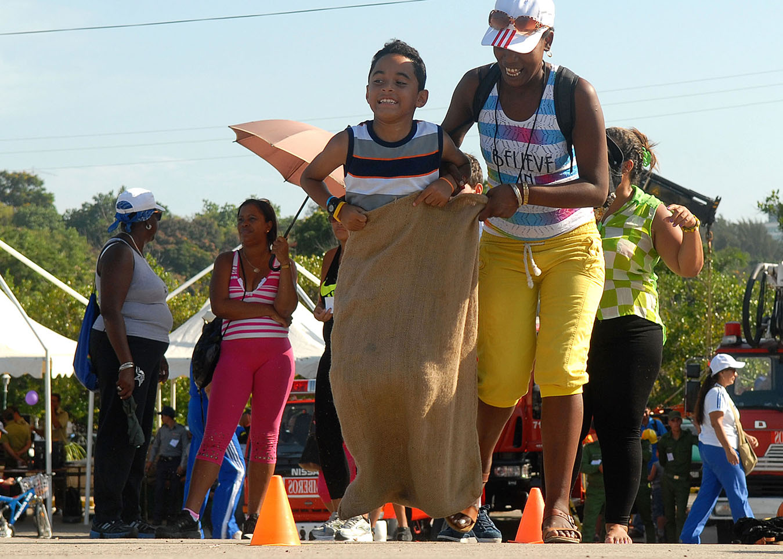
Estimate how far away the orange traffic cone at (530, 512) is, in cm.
1023.4
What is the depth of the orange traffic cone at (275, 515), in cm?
912.5
